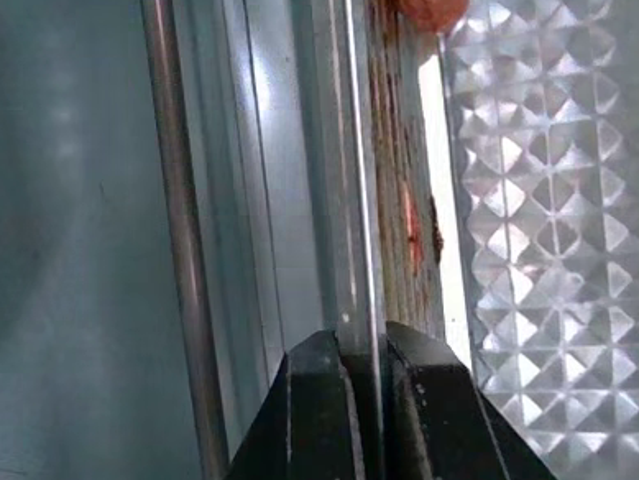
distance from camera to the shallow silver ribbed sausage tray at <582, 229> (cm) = 20.9
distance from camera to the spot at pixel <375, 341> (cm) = 7.8
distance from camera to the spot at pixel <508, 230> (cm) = 21.2
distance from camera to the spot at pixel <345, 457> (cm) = 6.4
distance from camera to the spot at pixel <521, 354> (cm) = 21.3
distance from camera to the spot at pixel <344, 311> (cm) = 7.9
